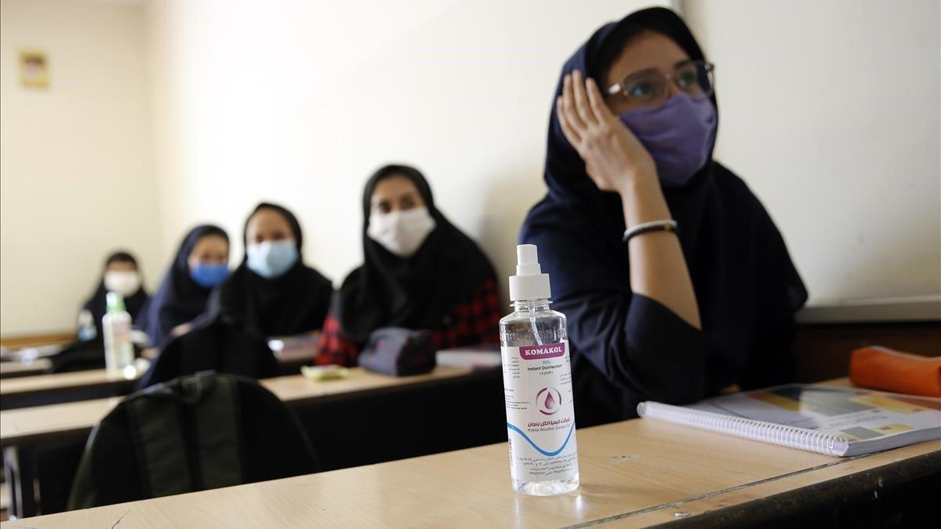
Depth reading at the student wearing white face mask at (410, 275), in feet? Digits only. 7.8
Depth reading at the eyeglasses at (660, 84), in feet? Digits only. 4.9
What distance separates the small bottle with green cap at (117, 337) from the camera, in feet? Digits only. 8.2
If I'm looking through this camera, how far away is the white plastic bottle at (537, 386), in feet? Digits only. 3.2
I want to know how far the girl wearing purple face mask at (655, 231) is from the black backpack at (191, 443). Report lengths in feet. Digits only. 2.1
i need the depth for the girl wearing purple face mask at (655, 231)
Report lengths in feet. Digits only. 4.6
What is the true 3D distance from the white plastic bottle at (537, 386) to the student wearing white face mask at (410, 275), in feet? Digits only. 4.7
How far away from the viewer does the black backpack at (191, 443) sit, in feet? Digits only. 4.5
